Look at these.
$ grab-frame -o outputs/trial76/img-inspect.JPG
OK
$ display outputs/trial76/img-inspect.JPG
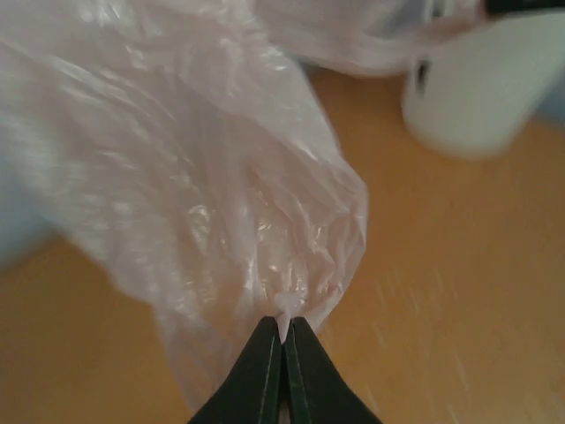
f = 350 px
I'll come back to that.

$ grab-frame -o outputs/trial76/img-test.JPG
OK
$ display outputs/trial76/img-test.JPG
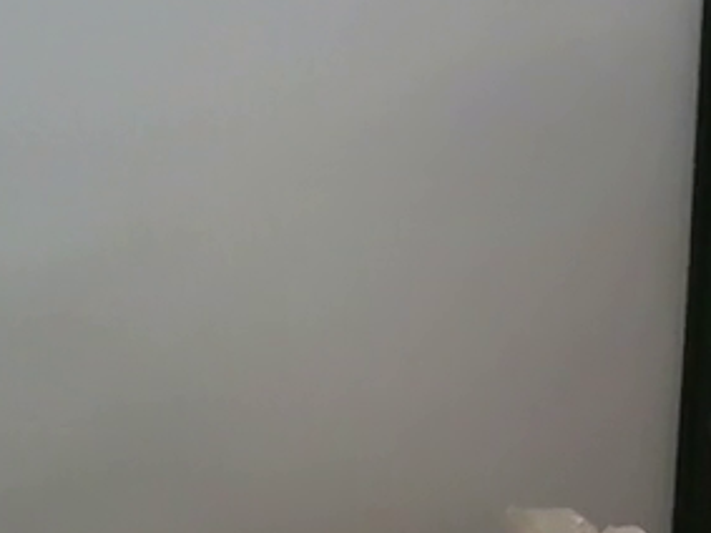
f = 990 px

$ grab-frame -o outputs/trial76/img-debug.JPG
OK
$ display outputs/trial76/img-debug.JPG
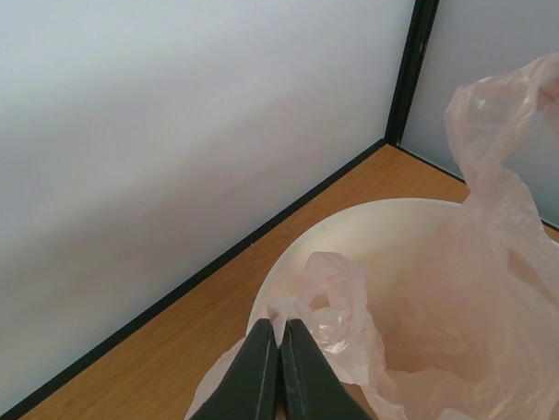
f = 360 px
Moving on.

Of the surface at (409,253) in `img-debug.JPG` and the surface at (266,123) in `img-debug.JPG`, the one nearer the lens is the surface at (409,253) in `img-debug.JPG`.
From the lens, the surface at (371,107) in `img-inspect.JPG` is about 62.2 cm away.
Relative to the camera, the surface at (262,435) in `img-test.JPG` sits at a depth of 48.8 cm.
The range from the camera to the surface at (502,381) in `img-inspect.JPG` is 34.7 cm.
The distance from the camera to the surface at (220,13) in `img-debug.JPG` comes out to 36.3 cm.
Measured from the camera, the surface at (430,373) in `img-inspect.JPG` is 35.3 cm away.
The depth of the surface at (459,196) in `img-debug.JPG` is 65.9 cm.
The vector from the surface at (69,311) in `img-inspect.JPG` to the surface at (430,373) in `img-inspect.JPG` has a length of 40.1 cm.
